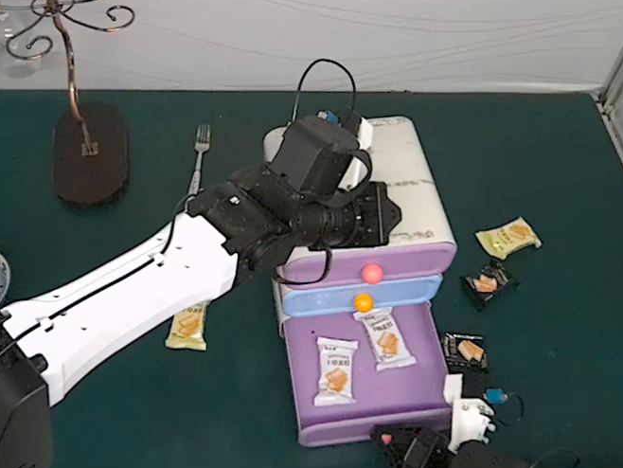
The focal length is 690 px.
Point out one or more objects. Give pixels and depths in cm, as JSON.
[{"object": "gold cookie packet two", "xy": [502, 242], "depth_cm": 103.1}, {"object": "black cookie packet one", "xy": [479, 290], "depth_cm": 98.4}, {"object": "black metal mug tree", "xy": [89, 149], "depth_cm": 112.9}]
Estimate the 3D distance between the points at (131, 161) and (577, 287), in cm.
70.7
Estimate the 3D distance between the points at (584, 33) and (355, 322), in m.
0.64
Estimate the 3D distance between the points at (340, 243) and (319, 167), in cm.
12.5
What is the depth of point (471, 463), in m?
0.65
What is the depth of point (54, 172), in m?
1.10
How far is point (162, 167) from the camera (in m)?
1.12
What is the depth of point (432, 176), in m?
0.85
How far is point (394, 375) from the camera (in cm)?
90.3
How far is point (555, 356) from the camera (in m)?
0.93
